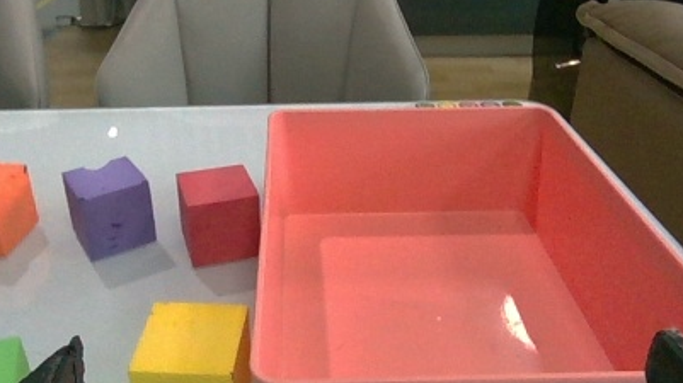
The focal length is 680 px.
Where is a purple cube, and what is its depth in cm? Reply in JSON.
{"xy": [108, 198], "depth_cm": 55.4}
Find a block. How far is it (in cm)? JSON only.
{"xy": [191, 356], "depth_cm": 38.4}
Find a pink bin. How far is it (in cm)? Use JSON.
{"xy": [469, 291], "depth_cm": 53.0}
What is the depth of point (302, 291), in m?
0.537
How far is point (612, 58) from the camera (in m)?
1.554
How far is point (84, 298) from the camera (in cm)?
53.6
